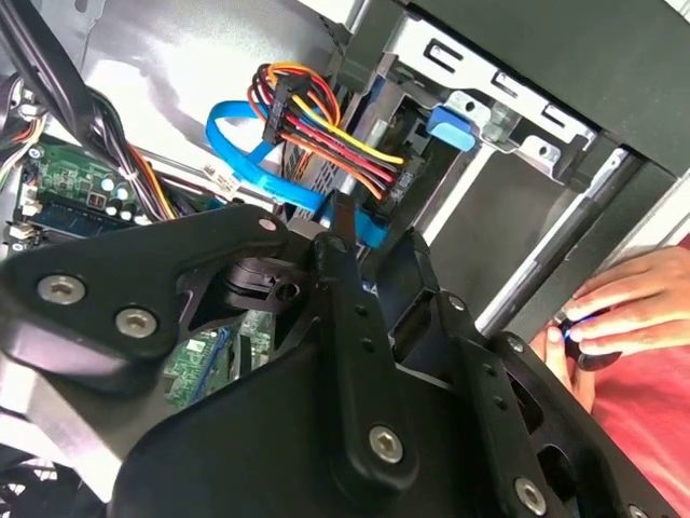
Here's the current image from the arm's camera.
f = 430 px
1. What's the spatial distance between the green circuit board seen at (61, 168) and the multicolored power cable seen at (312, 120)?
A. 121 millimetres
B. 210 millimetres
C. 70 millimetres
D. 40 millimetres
B
